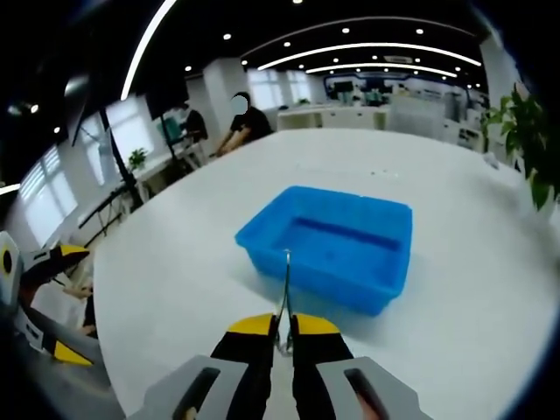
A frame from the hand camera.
For this image, determine the depth of the container near (337, 241).
237 mm
Need depth of the point at (249, 67) from the camera.
3465 mm
How far would I have to move to get from the container near (337, 241) to the point at (246, 131) in a straight line?
1962 mm
distance from camera to the point at (141, 189)?
1528 mm
Give the depth of the point at (246, 131) relative to the camera.
1844 mm
What's the depth of the point at (154, 313) in this frame?
188 mm
So which is further, the point at (367, 162) or the point at (383, 93)?
the point at (383, 93)
What depth does the camera see the point at (318, 180) at?
395 mm
